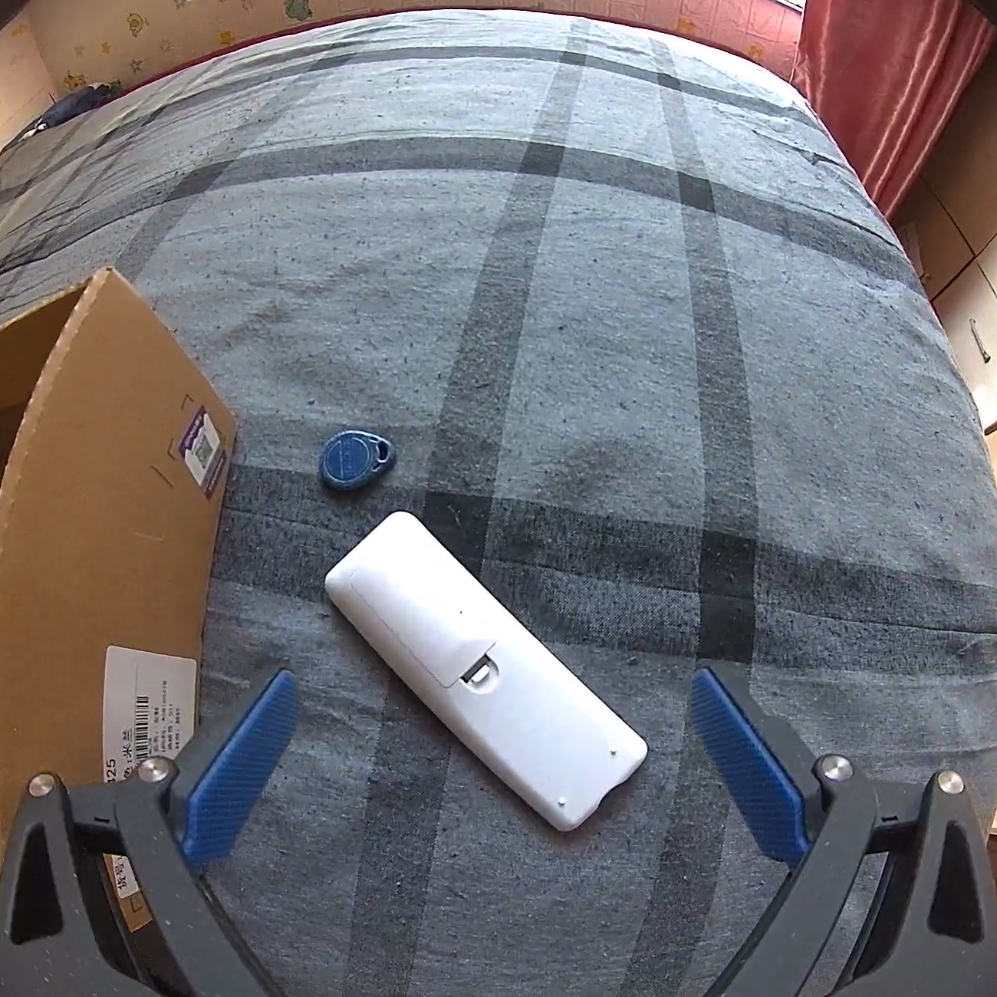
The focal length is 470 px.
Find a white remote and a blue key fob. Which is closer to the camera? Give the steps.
White remote: at (546, 735), depth ≈ 15.5 cm
Blue key fob: at (354, 459), depth ≈ 19.3 cm
Depths: 15.5 < 19.3
Closer: white remote
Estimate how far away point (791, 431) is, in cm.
20.3
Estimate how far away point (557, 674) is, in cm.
16.2
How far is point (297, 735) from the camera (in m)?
0.16
